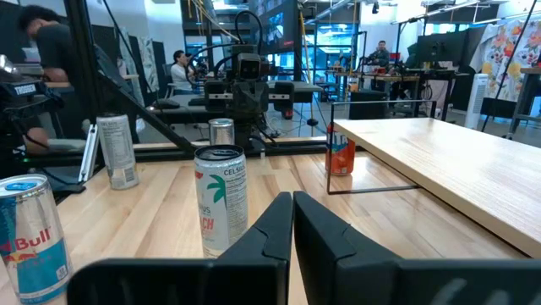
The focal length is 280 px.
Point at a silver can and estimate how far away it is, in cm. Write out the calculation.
Pixel: (221, 159)
Opposite edges: (198, 202), (246, 199)
Size in the image = √((246 − 198)² + (202 − 199)²) = 48 px
Actual size ≈ 5.3 cm
Distance = focal length × actual size / size in the image = 280 × 5.3 / 48 = 30.9 cm
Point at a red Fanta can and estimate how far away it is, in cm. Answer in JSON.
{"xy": [342, 147], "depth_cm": 60.7}
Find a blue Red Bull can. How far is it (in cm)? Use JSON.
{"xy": [35, 255], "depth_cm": 28.2}
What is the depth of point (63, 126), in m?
2.69
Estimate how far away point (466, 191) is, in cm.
23.3
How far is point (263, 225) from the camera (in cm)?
7.4
